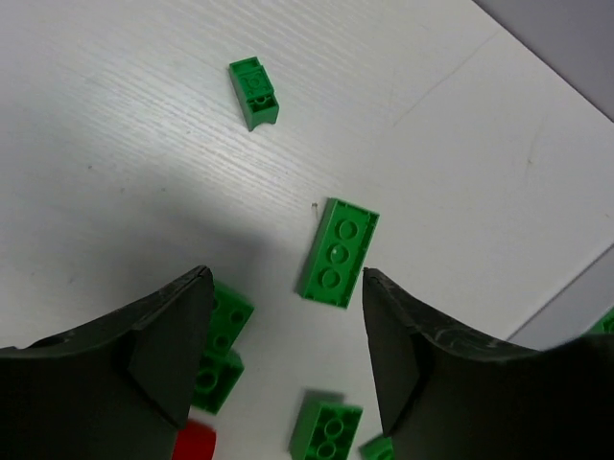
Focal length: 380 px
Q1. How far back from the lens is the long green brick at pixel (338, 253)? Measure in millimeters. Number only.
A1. 234

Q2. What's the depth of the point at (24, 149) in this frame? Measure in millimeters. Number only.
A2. 183

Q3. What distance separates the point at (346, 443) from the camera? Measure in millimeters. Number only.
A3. 244

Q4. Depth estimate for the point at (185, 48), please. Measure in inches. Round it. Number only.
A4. 8

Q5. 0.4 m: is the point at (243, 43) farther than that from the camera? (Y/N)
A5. N.

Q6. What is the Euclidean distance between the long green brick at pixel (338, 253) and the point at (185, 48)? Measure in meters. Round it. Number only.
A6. 0.14

